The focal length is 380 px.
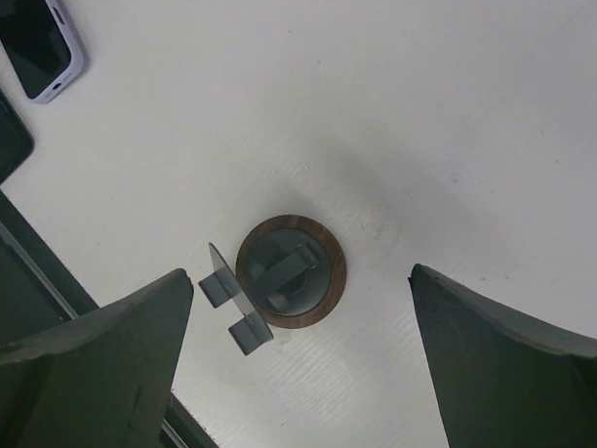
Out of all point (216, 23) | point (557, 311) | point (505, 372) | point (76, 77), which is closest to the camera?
point (505, 372)

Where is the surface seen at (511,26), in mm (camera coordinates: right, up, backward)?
(161, 149, -285)

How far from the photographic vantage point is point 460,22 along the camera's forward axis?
0.963ft

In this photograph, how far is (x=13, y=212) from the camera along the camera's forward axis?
0.391 meters

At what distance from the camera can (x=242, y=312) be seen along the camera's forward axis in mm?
300

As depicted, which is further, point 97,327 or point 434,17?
point 434,17

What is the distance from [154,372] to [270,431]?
0.247 meters

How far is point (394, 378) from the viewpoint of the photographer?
11.72 inches

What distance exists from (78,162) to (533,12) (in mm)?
411

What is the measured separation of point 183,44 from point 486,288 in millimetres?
332

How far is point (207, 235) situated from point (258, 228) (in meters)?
0.049

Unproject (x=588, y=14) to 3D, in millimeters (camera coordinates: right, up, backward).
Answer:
(211, 152, -273)

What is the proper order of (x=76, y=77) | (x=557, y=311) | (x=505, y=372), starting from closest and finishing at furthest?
(x=505, y=372) < (x=557, y=311) < (x=76, y=77)

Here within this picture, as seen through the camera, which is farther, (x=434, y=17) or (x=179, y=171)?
(x=179, y=171)

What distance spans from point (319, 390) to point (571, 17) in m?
0.344

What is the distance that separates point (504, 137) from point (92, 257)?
37.6cm

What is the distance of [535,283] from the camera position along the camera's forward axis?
27.6 centimetres

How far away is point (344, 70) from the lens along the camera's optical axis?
313mm

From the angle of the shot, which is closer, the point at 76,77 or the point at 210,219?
the point at 210,219

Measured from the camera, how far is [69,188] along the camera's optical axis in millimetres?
373

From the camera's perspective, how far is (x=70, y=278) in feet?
1.220

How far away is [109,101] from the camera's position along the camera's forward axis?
364mm

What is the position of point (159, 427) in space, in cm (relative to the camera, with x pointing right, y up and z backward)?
(-4.3, -6.3, -11.7)
